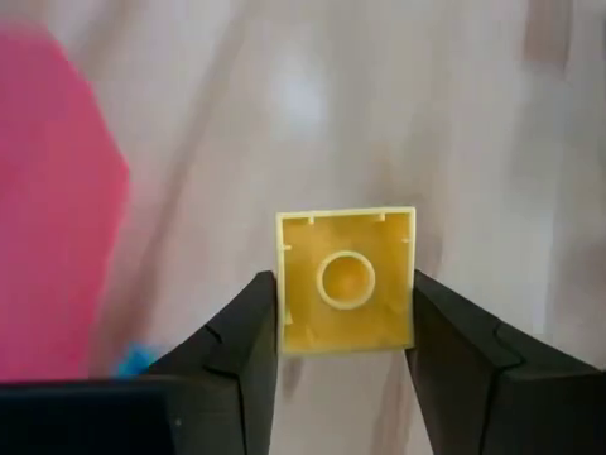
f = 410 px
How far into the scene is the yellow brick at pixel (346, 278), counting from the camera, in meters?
Somewhere near 0.092 meters.
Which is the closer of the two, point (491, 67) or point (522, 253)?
I'd say point (522, 253).
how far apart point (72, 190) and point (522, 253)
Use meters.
Roughly 0.197 meters in a straight line.
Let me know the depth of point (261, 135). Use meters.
Estimated at 0.191 meters.
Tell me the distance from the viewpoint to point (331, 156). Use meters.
Roughly 0.186 meters from the viewpoint.
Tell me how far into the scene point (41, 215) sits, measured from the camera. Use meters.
Close to 0.181 meters.
